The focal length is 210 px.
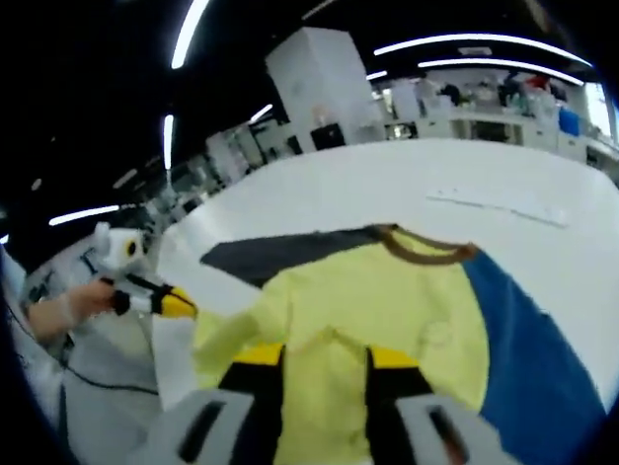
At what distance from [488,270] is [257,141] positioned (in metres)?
6.371

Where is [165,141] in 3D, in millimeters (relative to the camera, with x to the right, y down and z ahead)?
(-3349, -2171, 3622)

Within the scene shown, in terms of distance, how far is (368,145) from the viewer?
1.000m

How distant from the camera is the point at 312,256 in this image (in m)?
0.321

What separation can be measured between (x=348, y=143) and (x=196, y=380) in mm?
2805

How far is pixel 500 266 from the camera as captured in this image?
16.5cm

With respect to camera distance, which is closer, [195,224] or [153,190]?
[195,224]

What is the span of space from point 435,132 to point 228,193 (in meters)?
2.012

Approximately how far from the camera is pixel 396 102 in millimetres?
1823

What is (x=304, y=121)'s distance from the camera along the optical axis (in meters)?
2.759

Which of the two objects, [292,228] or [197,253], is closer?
[292,228]

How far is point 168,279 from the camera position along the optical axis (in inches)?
19.47

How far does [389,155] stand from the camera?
0.702 meters

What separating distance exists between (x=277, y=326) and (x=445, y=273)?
19.5cm

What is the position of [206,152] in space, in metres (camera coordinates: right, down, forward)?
(-2.900, -2.294, 5.042)

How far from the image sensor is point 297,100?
102.16 inches

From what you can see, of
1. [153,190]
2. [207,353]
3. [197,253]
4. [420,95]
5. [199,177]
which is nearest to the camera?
[207,353]

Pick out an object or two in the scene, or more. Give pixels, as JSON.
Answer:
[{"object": "template", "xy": [500, 206]}]
